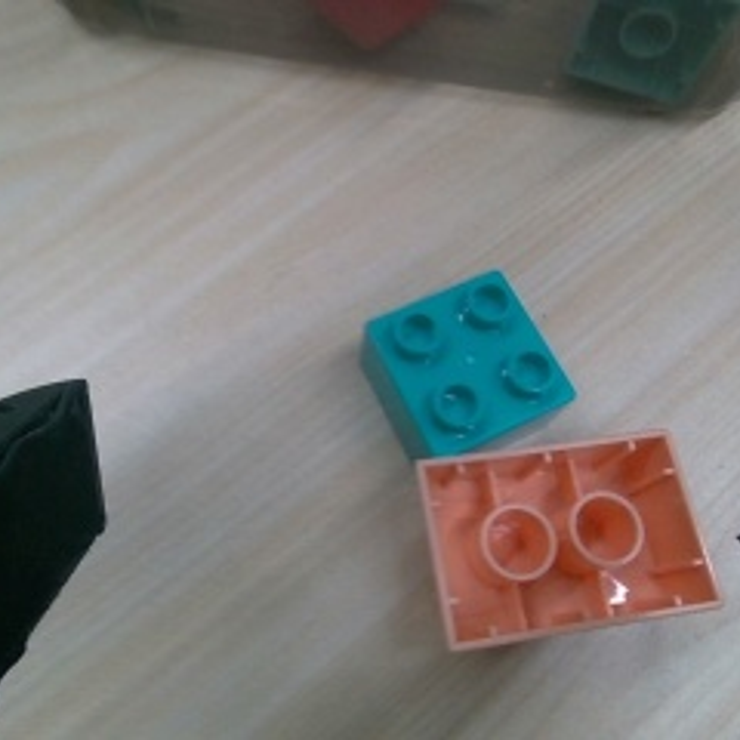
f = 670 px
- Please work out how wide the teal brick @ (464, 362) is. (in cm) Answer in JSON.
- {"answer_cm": 3.4}
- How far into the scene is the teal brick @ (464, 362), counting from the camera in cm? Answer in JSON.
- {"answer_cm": 13.1}
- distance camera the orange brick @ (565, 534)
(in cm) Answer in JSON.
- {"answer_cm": 11.8}
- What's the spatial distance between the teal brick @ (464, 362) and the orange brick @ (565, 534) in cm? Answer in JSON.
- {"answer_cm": 3.7}
